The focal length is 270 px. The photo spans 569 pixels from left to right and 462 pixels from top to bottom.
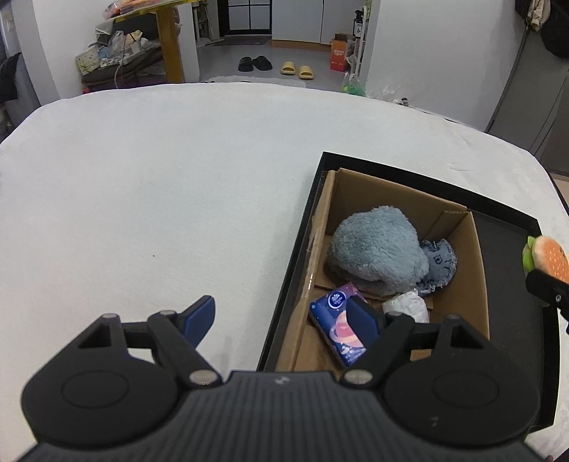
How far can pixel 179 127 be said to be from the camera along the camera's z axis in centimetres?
45.5

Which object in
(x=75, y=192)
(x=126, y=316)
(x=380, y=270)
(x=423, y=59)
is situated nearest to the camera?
(x=380, y=270)

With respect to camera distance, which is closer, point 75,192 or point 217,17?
point 75,192

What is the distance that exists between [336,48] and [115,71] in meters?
1.559

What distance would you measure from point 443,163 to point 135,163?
566 millimetres

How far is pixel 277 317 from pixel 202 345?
8.1 cm

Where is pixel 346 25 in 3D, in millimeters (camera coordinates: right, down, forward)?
(614, -1941, 1797)

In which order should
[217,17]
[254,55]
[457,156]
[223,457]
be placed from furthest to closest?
[217,17]
[254,55]
[457,156]
[223,457]

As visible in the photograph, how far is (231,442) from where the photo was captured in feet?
0.125

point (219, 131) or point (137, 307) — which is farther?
point (219, 131)

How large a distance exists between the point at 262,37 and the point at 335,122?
271.4 cm

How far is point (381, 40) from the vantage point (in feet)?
3.426

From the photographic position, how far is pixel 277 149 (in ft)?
1.364

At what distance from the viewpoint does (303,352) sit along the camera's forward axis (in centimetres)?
22.1

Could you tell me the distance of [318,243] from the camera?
187mm

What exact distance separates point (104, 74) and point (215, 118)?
3.387 feet

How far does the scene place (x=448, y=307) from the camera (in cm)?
21.1

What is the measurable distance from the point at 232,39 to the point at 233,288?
308.6 centimetres

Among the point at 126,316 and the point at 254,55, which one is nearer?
the point at 126,316

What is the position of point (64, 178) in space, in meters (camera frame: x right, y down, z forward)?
(-0.419, -0.111, 0.378)

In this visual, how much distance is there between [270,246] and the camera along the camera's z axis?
306 mm

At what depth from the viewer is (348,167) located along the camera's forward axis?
36.1cm

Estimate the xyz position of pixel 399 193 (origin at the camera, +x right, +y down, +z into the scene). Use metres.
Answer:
(0.113, -0.040, 0.229)
